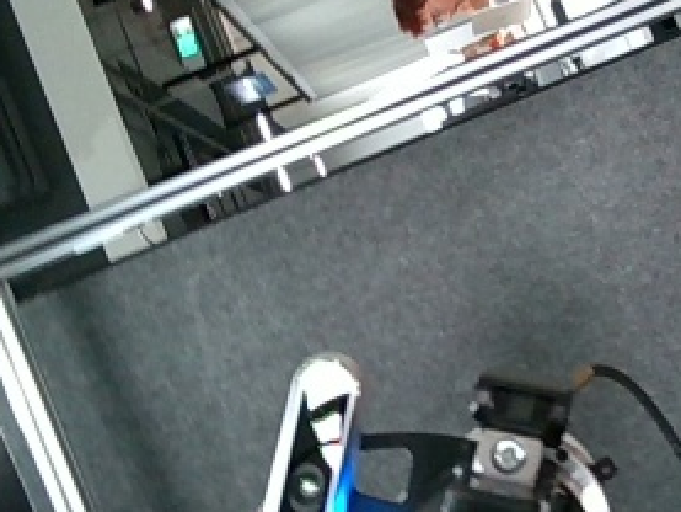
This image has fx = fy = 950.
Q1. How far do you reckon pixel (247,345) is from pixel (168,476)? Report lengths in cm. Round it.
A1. 24 cm.

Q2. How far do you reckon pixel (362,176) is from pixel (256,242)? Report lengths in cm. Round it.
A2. 19 cm.

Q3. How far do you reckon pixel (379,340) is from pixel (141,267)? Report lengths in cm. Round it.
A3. 39 cm.

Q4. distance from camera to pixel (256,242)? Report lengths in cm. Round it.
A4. 151 cm.

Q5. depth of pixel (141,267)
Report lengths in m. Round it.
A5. 1.55 m.

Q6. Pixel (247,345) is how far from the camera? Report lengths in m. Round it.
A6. 1.52 m.

